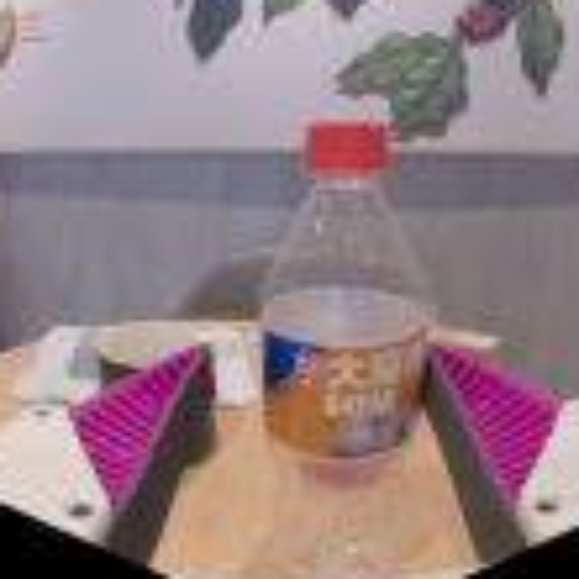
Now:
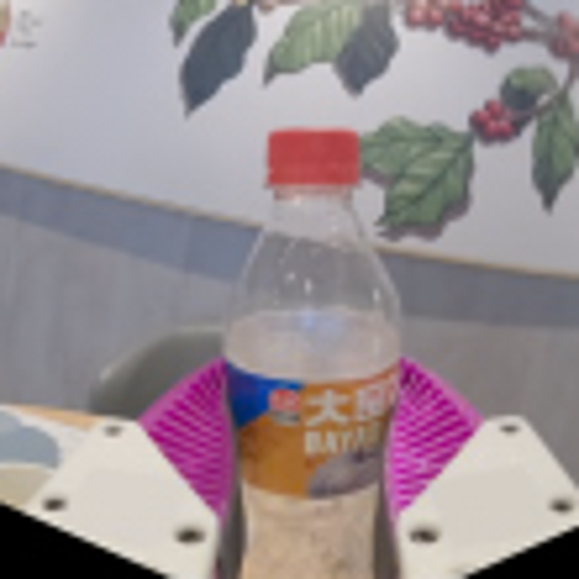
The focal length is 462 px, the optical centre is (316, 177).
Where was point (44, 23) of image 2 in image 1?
[49, 16]
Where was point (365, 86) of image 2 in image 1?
[355, 12]
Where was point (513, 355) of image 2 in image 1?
[531, 235]
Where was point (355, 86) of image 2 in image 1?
[346, 13]
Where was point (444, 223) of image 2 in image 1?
[448, 121]
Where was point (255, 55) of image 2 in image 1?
[251, 2]
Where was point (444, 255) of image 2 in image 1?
[453, 149]
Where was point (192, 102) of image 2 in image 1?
[203, 54]
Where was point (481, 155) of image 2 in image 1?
[471, 55]
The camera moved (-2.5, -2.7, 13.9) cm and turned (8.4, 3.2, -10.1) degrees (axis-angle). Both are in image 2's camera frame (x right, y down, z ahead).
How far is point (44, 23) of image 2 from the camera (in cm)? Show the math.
Match in image 1: (49, 16)
Lens distortion: too large to triangulate
Depth ≈ 136.3 cm
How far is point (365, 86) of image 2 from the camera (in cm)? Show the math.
Match in image 1: (355, 12)
Lens distortion: too large to triangulate
Depth ≈ 122.9 cm
